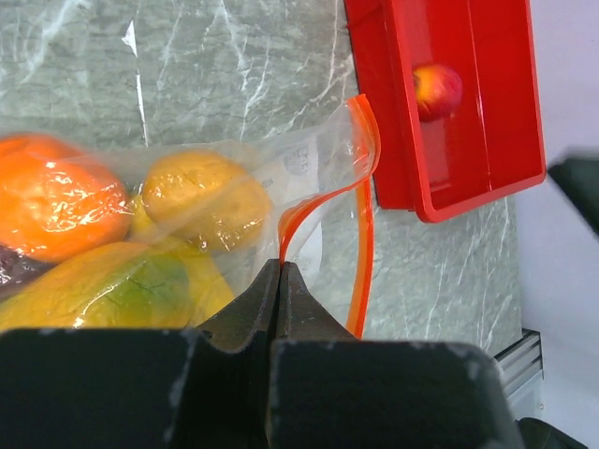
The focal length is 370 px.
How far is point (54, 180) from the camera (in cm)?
20.5
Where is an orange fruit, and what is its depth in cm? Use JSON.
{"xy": [63, 203], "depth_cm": 20.4}
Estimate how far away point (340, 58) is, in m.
0.40
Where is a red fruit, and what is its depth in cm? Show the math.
Pixel: (437, 84)
Opposite edges: (435, 64), (443, 116)
Span in pixels = √((443 − 435)² + (116 − 64)²) = 53 px
Real span ≈ 6.2 cm
Distance from the camera = focal length × real span ÷ span in pixels = 370 × 6.2 ÷ 53 = 43.3 cm
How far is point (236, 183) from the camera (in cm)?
24.7
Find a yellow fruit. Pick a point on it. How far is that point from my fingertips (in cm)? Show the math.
Where the fingertips would meet: at (283, 270), depth ≈ 14.9 cm
Yellow fruit: at (200, 195), depth ≈ 23.5 cm
Forward = object depth − fingertip depth = 23.5 − 14.9 = 8.6 cm
Right of the fingertips ≈ -5.7 cm
Down from the fingertips ≈ -3.8 cm
Total distance = √(forward² + right² + down²) = √(8.6² + (-5.7)² + (-3.8)²) = 11.0 cm
